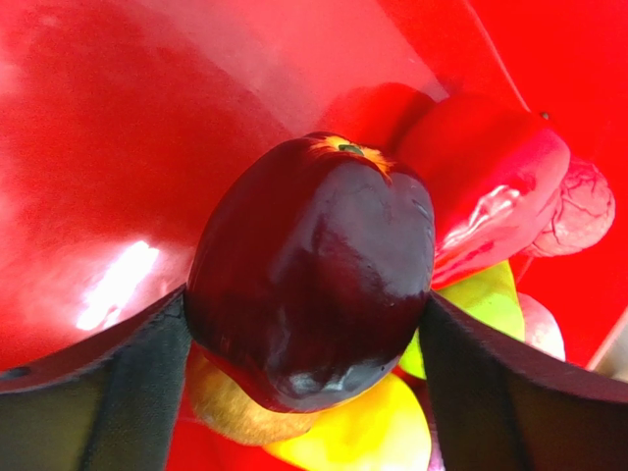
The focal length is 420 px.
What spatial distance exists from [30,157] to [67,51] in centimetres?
3.7

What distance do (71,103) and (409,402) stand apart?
0.198 meters

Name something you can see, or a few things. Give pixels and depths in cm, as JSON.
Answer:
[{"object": "dark-maroon toy apple", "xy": [311, 271], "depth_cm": 10.7}]

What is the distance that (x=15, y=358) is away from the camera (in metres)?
0.163

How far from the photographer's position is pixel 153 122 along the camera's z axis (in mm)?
159

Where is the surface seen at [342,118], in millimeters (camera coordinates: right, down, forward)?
(14, -56, 203)

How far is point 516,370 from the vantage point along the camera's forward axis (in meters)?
0.077

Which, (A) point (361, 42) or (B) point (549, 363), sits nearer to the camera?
(B) point (549, 363)

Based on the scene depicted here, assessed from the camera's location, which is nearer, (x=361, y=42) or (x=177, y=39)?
(x=177, y=39)

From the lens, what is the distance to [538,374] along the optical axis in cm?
7.6

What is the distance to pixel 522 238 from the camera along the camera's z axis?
7.06 inches

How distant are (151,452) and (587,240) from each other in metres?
0.207

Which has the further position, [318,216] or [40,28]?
[40,28]

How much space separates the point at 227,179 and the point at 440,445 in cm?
13.1

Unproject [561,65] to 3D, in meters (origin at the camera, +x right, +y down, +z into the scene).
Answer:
(0.117, -0.080, 0.200)

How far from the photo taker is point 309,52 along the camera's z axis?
0.599ft

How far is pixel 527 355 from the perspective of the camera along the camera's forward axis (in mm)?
88

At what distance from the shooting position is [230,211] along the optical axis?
11.9cm
